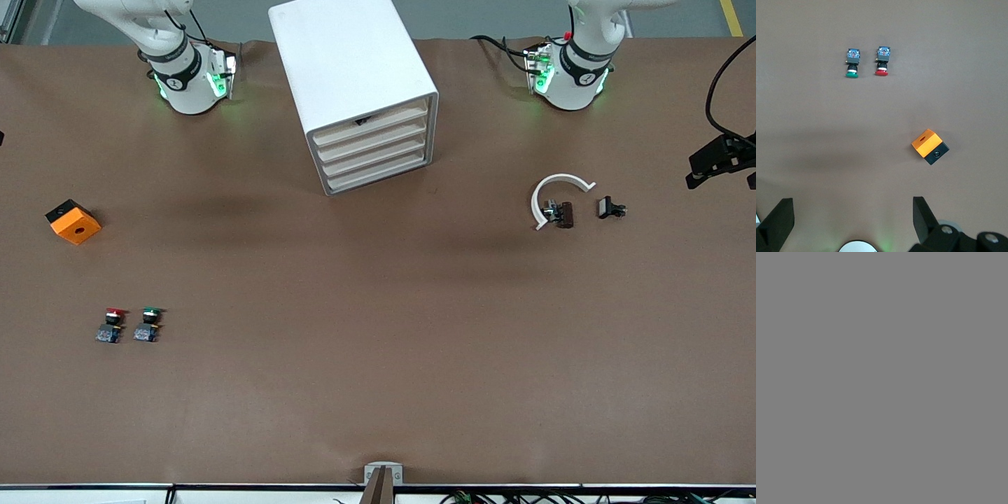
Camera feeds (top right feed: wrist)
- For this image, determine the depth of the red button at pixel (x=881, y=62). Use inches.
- 23 in
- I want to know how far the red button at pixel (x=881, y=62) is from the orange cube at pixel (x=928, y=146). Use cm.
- 28 cm
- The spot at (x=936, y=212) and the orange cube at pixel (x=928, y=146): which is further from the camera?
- The spot at (x=936, y=212)
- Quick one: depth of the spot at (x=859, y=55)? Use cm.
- 58 cm
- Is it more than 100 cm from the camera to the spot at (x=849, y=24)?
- No
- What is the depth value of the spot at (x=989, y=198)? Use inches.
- 28 in
